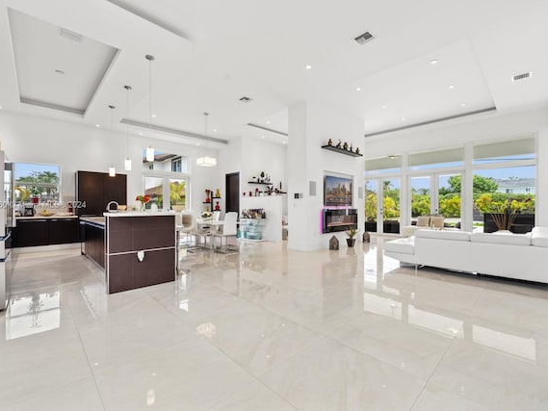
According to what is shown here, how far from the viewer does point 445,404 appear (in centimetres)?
157

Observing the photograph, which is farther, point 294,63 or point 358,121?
point 358,121

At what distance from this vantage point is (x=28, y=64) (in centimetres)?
500

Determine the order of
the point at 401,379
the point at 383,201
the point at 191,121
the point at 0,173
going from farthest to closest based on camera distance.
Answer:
the point at 383,201
the point at 191,121
the point at 0,173
the point at 401,379

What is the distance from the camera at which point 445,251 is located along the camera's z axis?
14.4ft

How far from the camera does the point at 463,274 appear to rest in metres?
4.49

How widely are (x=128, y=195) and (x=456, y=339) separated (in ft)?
29.8

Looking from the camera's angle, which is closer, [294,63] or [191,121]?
[294,63]

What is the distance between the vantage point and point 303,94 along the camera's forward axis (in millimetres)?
6397

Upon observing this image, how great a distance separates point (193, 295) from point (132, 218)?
137 cm

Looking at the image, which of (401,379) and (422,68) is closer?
(401,379)

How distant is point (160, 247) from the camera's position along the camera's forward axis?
4066 millimetres

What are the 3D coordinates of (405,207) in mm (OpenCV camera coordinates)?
(4544, 62, 9697)

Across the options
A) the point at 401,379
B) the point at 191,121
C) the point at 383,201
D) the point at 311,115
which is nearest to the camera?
the point at 401,379

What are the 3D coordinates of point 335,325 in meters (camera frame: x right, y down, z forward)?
(0.57, 1.10, 2.58)

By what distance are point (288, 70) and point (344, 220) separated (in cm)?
421

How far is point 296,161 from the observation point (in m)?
6.92

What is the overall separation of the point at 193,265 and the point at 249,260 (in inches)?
43.6

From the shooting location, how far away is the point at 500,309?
3004 millimetres

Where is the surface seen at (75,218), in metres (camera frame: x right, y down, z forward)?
(-5.13, 0.35, 7.23)

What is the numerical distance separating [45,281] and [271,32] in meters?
4.96

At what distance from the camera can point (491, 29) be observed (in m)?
4.07

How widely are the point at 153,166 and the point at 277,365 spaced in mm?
9001
